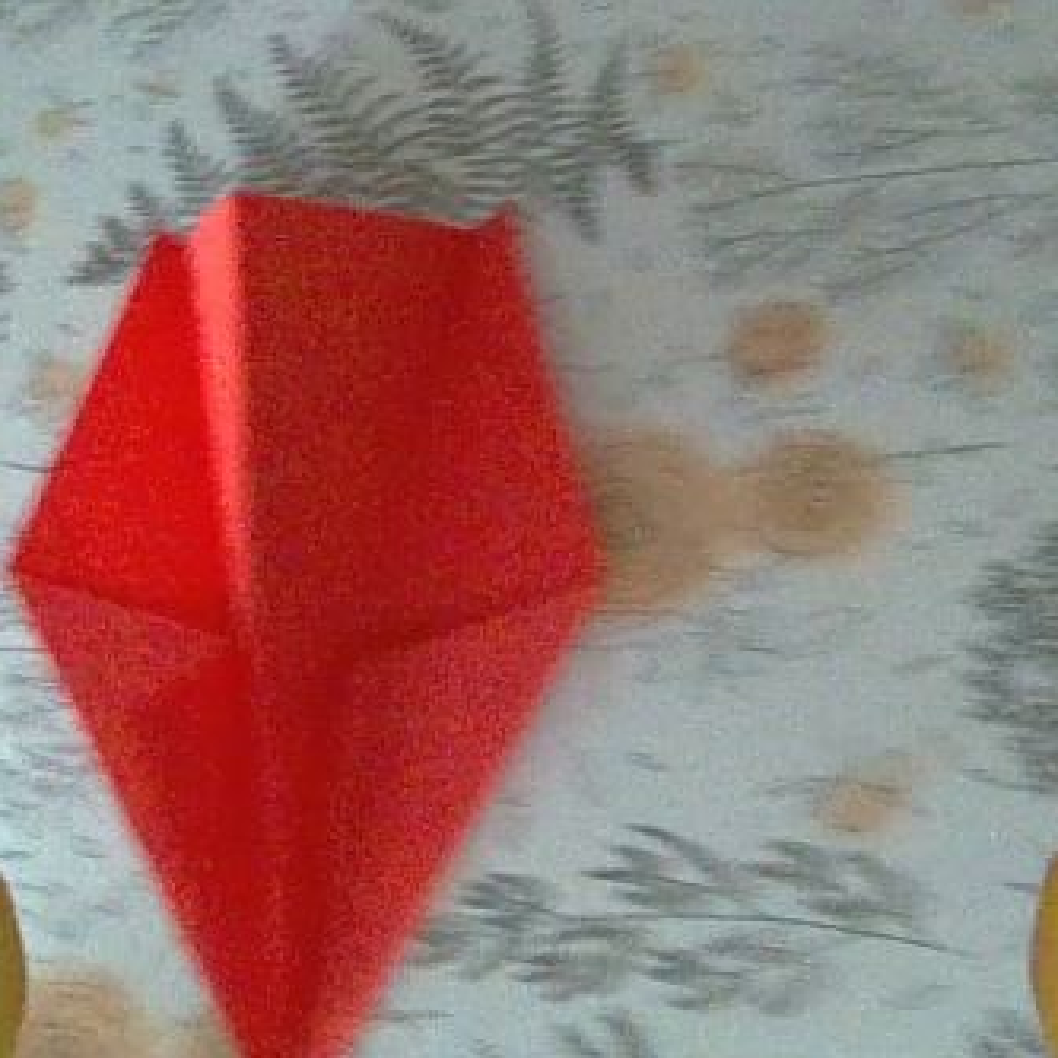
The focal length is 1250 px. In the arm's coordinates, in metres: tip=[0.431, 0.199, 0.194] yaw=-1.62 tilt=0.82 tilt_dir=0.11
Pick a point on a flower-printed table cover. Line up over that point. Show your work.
Flower-printed table cover: pixel (989, 87)
Spot straight below the gripper: (670, 928)
Offset right in the image ≈ 0.091 m
Offset up in the image ≈ 0.195 m
Image right, in the arm's axes = (cos(yaw), sin(yaw)) = (cos(-1.62), sin(-1.62)) = (-0.049, -0.999)
Image up, in the arm's axes = (-sin(yaw), cos(yaw)) = (0.999, -0.049)
Move = offset right × image right + offset up × image up = 0.091 × (-0.049, -0.999) + 0.195 × (0.999, -0.049) = (0.190, -0.100) m
Goal = tip + move = (0.431, 0.199) + (0.190, -0.100) = (0.621, 0.099) m
Length of the move = √(0.190² + (-0.100)²) = 0.215 m
Lined up to begin with (within 0.02 m)? 0.215 ≥ 0.02, so no
